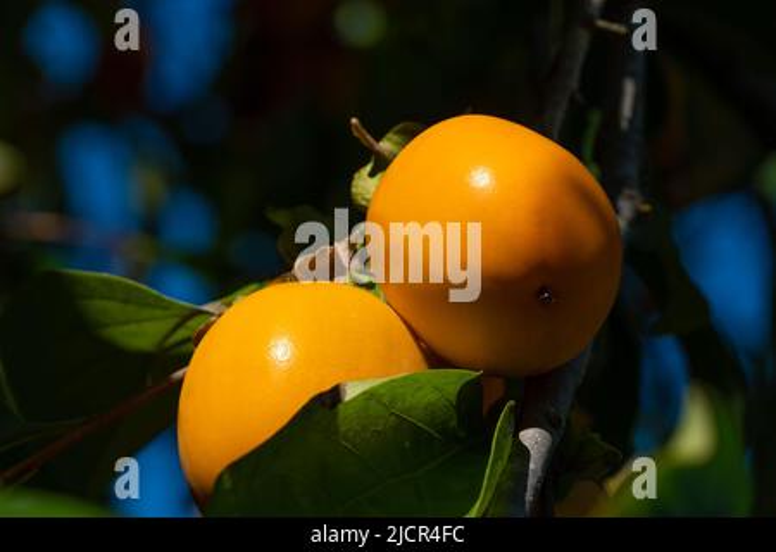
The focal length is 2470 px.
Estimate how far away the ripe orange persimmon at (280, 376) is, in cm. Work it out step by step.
Endpoints: (180, 465), (410, 331)
Actual size: about 6.5 cm
Size in pixels = sqrt((410 - 180)^2 + (465 - 331)^2) = 266 px
Distance from the camera = focal length * actual size / size in pixels = 2470 * 6.5 / 266 = 60.4 cm
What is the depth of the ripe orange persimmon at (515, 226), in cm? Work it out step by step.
Endpoints: (494, 116), (494, 374)
Actual size: about 6.3 cm
Size in pixels = 374 - 116 = 258 px
Distance from the camera = focal length * actual size / size in pixels = 2470 * 6.3 / 258 = 60.3 cm
